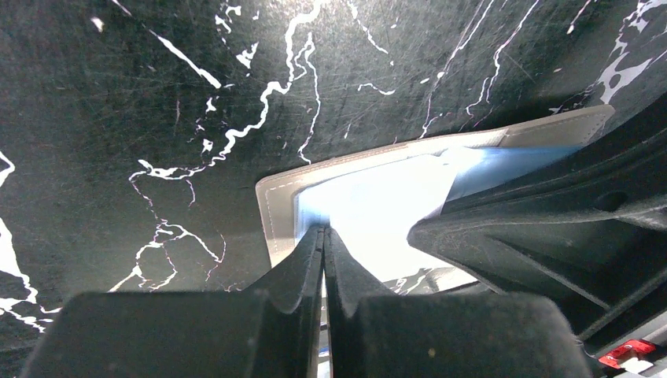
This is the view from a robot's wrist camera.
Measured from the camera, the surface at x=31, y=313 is 13 centimeters away.
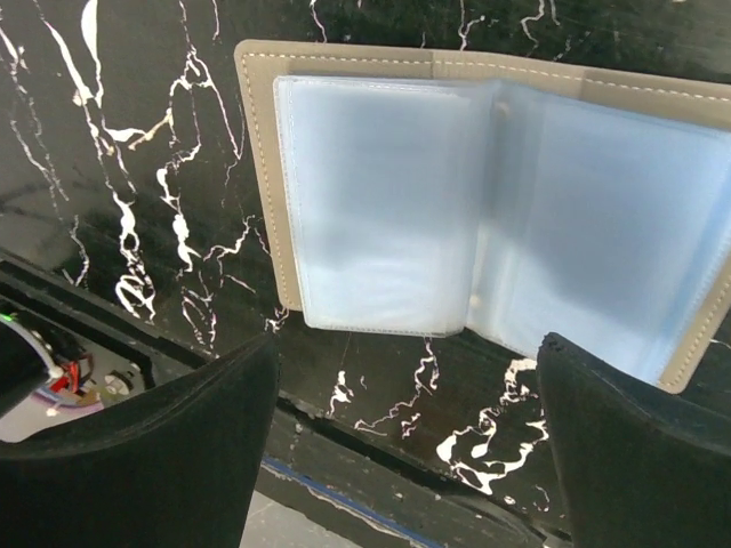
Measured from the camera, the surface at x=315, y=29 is 16 centimeters away.
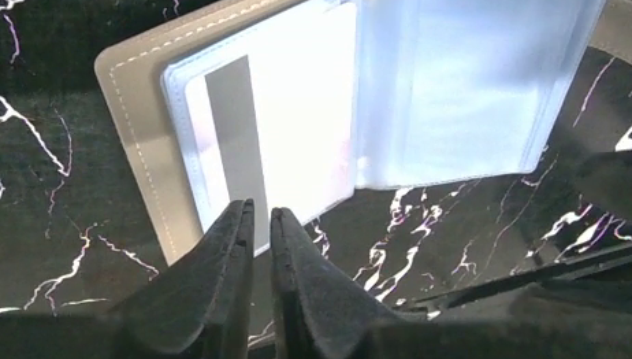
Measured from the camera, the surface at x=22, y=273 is 20 centimeters away.
